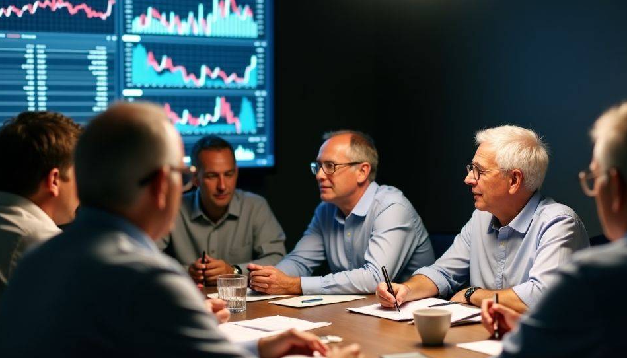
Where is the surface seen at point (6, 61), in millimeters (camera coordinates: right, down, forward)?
(-1496, -572, 4213)

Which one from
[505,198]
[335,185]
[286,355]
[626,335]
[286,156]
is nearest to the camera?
[626,335]

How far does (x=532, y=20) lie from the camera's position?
404 centimetres

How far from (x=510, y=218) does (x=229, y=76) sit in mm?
2081

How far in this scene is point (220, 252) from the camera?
4.26 meters

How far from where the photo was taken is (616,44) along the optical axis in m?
3.54

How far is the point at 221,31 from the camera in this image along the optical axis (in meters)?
4.64

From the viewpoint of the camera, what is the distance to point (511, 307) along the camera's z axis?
8.77 ft

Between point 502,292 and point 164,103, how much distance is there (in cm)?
243

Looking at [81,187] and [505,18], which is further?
[505,18]

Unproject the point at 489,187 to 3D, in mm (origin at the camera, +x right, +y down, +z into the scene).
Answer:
(644, 33, 3073)

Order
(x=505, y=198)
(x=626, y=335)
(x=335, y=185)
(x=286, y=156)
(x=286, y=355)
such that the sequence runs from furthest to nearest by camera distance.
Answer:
1. (x=286, y=156)
2. (x=335, y=185)
3. (x=505, y=198)
4. (x=286, y=355)
5. (x=626, y=335)

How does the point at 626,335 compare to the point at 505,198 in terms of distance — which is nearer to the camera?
the point at 626,335

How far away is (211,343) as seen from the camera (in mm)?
1553

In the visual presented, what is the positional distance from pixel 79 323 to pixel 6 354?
0.63ft

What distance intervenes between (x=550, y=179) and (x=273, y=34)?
176cm

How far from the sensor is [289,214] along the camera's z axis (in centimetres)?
503

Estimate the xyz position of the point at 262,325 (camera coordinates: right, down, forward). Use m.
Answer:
(-0.15, 0.44, 2.52)

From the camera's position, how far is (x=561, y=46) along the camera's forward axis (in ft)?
12.6

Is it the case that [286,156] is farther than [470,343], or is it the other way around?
[286,156]

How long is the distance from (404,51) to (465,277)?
6.80 feet

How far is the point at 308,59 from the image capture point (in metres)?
5.03

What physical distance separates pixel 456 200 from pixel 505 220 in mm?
1466
